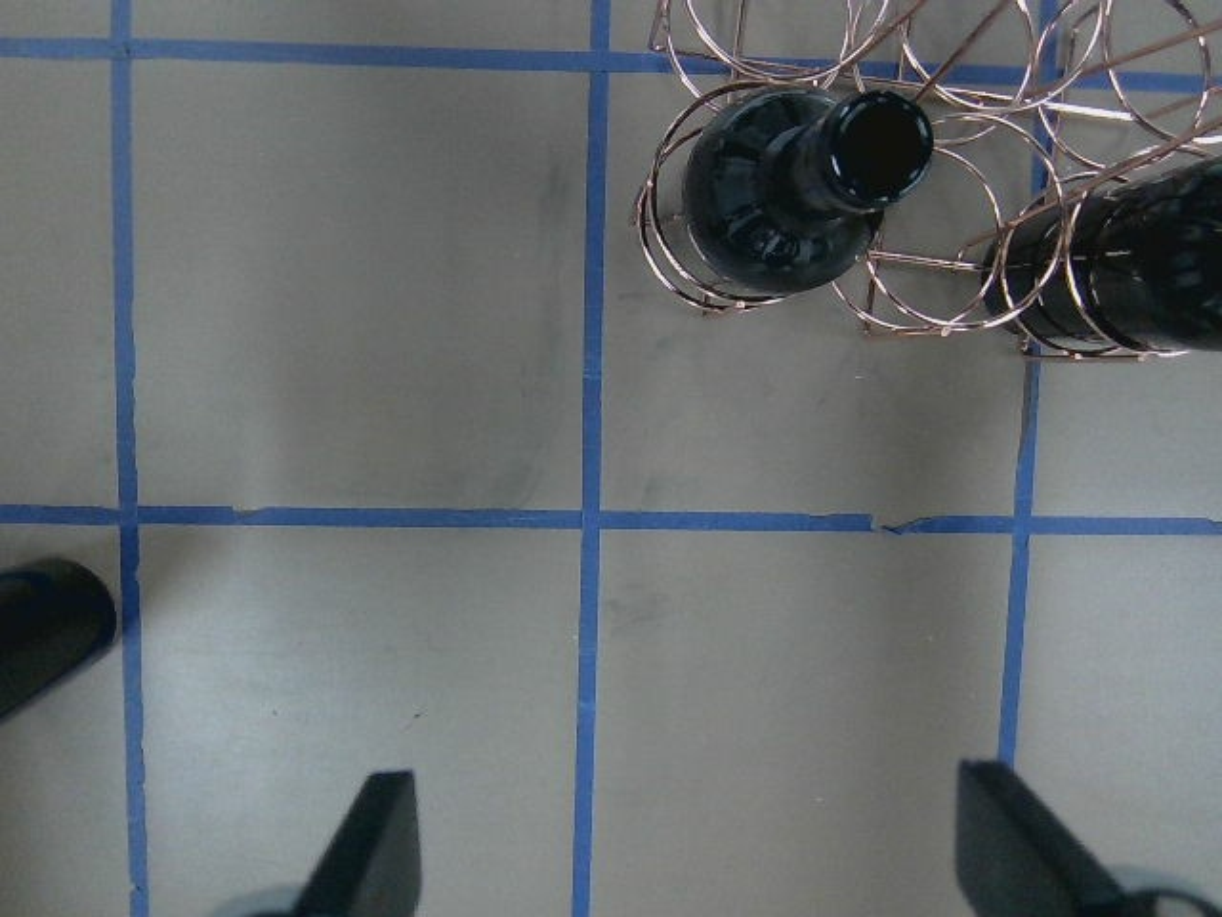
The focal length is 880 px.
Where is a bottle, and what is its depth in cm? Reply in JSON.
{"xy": [791, 180], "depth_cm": 25.6}
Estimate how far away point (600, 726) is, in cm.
48.7
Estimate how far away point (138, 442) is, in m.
0.462
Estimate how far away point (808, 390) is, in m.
0.474
